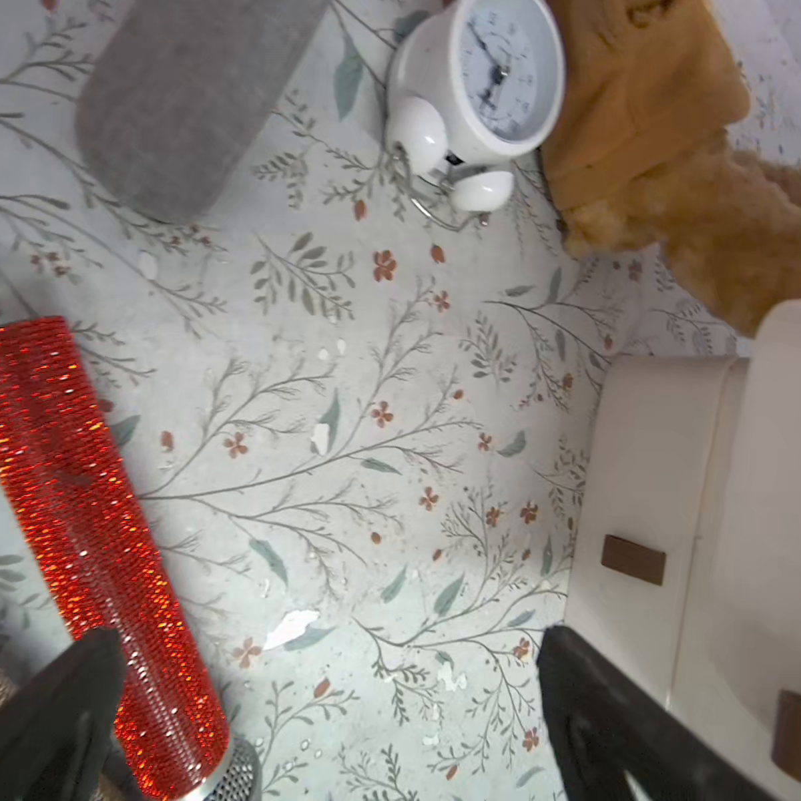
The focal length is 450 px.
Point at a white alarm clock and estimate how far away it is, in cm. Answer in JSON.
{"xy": [476, 71], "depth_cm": 21.6}
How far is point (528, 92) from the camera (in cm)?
22.5
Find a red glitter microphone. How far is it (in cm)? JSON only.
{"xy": [18, 365], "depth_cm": 16.6}
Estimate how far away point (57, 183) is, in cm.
18.4
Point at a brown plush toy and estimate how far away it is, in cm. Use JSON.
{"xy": [649, 179], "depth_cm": 24.2}
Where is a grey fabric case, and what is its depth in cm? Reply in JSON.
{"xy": [195, 65], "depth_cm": 16.9}
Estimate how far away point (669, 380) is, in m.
0.303
